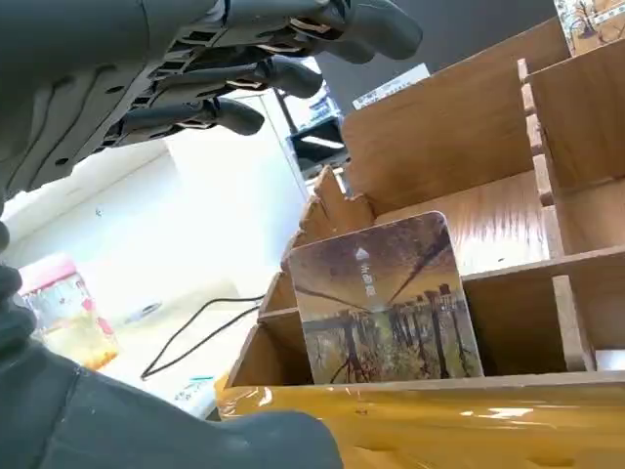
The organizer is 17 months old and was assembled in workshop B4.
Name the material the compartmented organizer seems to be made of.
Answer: It seems to be made of wood.
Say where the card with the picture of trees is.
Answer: It is standing in a front compartment of the brown organizer.
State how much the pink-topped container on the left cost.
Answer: I can't tell its price from the photo.
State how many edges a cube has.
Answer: 12 edges
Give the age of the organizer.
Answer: 17 months
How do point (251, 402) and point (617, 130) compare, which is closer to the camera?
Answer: point (251, 402)
